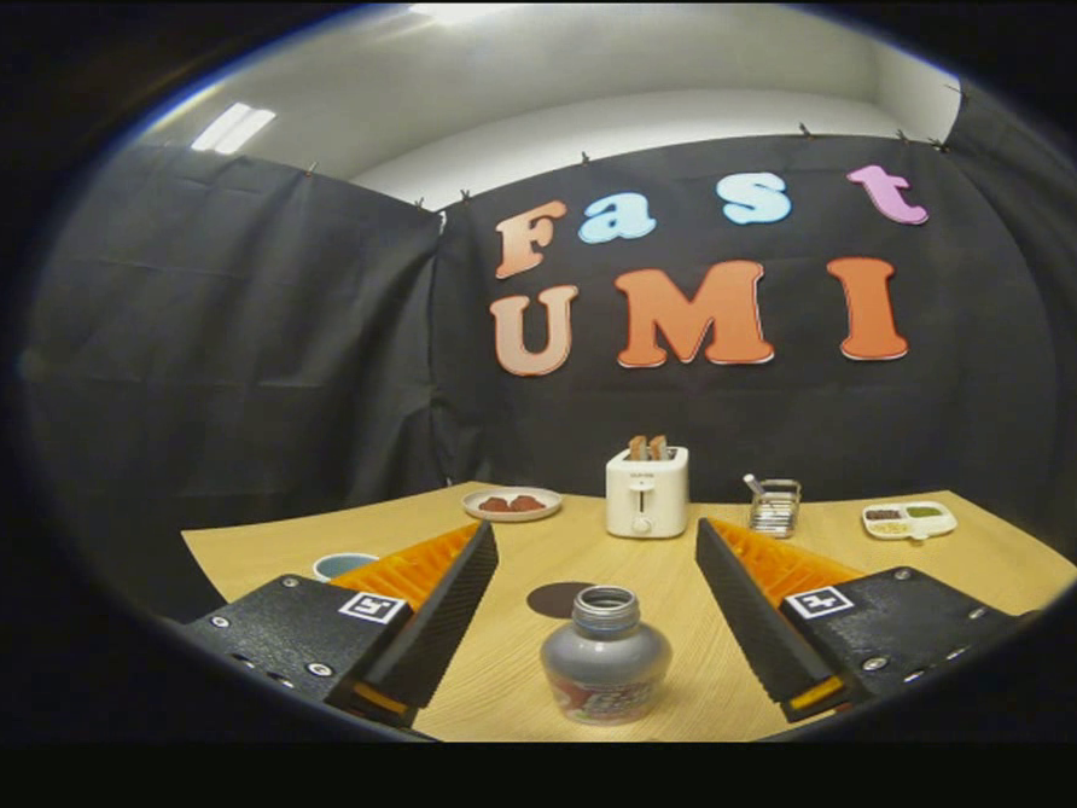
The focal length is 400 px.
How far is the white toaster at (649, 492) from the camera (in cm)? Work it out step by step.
Real size ~ 12.7 cm
Endpoints: (606, 492), (687, 492)
Size in the image = 687 - 606 = 81 px
Distance from the camera = focal length * real size / size in the image = 400 * 12.7 / 81 = 62.7 cm
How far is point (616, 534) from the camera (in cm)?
60.7
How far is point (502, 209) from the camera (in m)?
1.150
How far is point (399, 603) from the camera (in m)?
0.073
